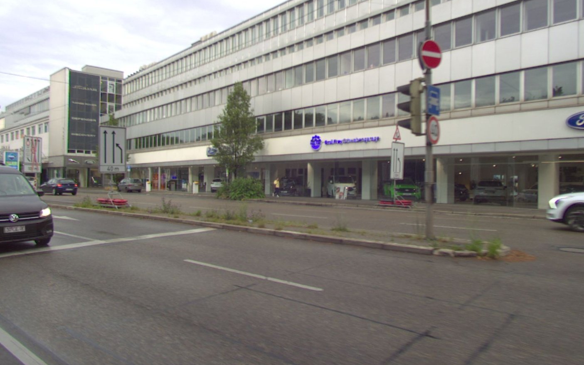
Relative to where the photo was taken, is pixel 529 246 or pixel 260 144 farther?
pixel 260 144

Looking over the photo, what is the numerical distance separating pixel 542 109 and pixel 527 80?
10.7 ft

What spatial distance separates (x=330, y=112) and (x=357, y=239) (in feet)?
84.9

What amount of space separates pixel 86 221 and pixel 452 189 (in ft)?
75.2

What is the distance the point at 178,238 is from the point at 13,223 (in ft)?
11.0

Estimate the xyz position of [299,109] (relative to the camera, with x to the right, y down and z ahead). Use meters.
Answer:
(0.58, -5.75, 33.53)

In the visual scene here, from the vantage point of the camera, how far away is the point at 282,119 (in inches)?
1383

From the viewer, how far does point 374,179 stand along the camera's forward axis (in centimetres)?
3299

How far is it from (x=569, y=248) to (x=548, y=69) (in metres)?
15.4

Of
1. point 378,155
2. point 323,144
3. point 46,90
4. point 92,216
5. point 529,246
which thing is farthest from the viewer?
point 46,90

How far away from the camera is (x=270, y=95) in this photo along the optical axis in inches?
1421

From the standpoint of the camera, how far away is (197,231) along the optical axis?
11.3m

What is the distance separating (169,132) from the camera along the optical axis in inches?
1988

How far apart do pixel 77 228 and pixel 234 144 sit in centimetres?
2815

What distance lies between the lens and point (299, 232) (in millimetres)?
10194

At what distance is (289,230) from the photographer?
34.4ft

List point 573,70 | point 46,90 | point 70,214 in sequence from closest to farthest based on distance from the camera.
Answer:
point 70,214 < point 573,70 < point 46,90

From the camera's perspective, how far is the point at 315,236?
9.48m

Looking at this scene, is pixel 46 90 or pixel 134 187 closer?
pixel 134 187

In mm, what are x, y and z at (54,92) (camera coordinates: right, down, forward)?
(-40310, -14874, 69575)

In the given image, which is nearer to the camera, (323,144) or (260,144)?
(323,144)

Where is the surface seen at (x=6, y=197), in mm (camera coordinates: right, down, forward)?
(-5856, 289, 8429)

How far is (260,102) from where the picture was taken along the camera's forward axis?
37.0 meters
